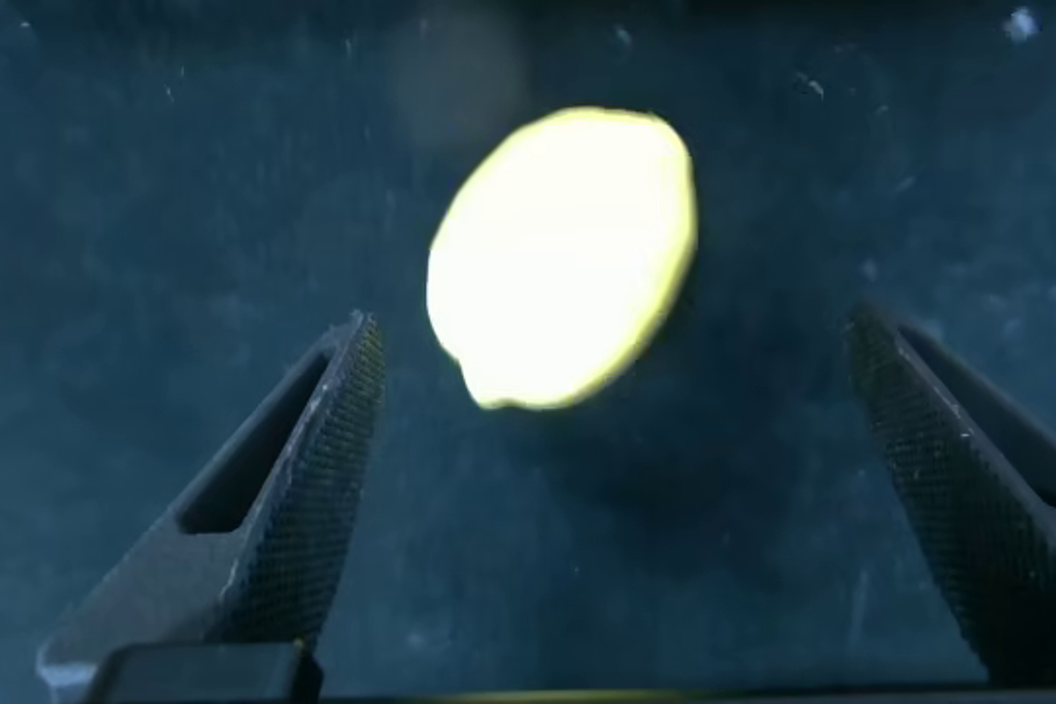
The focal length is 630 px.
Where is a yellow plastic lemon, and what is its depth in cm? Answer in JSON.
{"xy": [562, 251], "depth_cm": 15.2}
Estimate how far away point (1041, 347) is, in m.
0.224
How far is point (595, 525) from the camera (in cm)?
24.6
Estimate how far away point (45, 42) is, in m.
0.181
